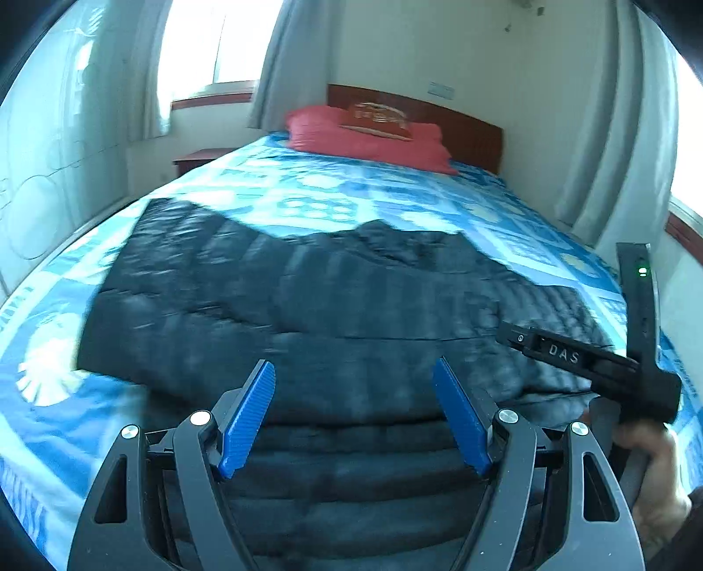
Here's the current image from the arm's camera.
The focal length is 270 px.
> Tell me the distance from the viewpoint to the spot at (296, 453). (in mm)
145 millimetres
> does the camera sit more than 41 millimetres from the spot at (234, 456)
yes
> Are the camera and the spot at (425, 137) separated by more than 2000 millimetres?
no
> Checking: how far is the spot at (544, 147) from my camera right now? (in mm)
975 millimetres
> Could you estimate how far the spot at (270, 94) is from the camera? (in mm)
1182 millimetres
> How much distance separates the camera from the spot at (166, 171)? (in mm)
1478 millimetres
